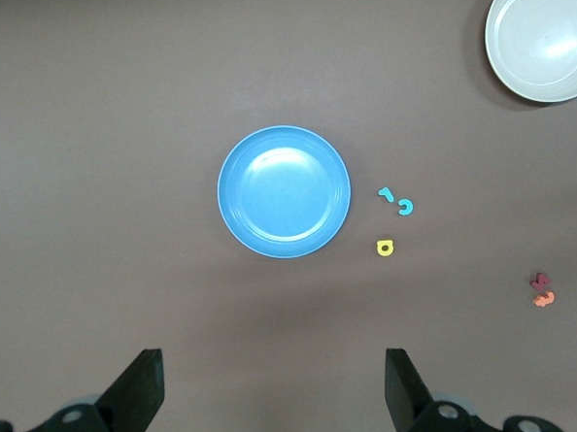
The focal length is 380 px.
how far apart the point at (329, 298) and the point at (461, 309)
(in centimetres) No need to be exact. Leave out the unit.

21

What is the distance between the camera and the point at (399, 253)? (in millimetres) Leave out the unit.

589

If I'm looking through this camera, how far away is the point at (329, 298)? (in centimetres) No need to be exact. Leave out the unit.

60

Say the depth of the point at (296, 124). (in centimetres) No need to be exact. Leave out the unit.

57

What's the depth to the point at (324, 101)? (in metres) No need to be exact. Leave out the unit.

0.56

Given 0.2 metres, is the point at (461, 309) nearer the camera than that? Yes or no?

no

